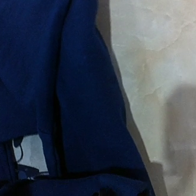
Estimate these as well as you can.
Input: Does the T-shirt at (x=15, y=61) fall at a range of less than 4 inches from the camera? Yes or no?
Output: no
Input: Camera distance of the spot at (x=183, y=84)?
Output: Estimated at 5.1 inches.
Input: Is distance camera to the spot at (x=186, y=111) smaller than 8 inches? Yes or no?
Output: yes
